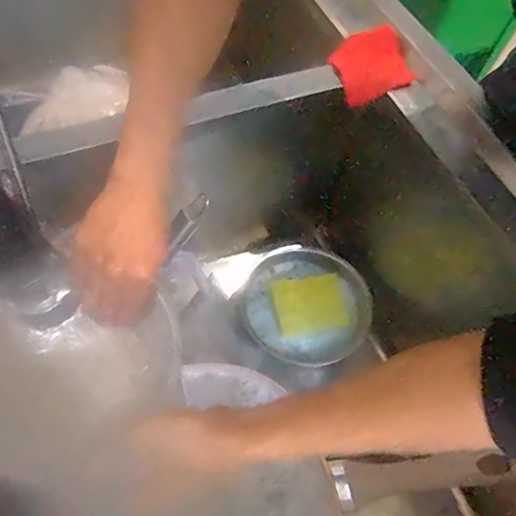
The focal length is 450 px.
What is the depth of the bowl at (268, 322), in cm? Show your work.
Edge pixels: (236, 306), (372, 306)
Actual span ≈ 19.0 cm
Span in pixels = 372 - 236 = 136 px
Depth = focal length · actual span / span in pixels = 450 · 19.0 / 136 = 62.9 cm
